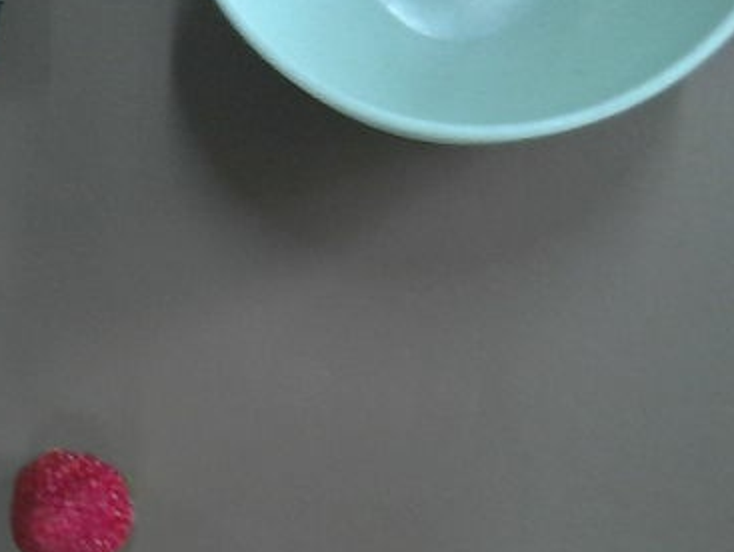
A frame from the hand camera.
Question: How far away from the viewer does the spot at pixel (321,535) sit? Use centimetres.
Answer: 24.8

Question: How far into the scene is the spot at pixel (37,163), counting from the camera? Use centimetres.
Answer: 25.8

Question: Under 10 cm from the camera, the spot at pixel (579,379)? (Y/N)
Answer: N

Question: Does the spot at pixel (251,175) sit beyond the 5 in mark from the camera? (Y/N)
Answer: Y

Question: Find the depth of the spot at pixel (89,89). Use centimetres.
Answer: 26.0

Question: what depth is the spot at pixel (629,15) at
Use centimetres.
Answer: 23.4

